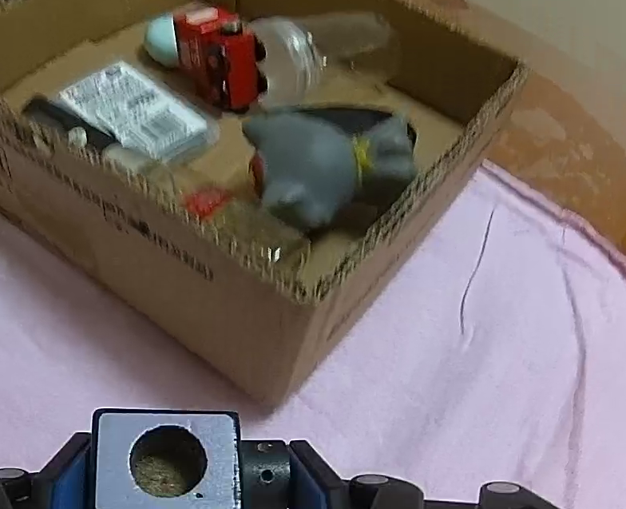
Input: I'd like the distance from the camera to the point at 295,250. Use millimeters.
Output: 222 millimeters.
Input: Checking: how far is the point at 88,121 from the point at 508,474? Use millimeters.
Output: 261 millimeters.
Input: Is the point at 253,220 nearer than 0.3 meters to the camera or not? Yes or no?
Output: Yes.
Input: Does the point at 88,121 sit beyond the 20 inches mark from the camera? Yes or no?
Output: No.
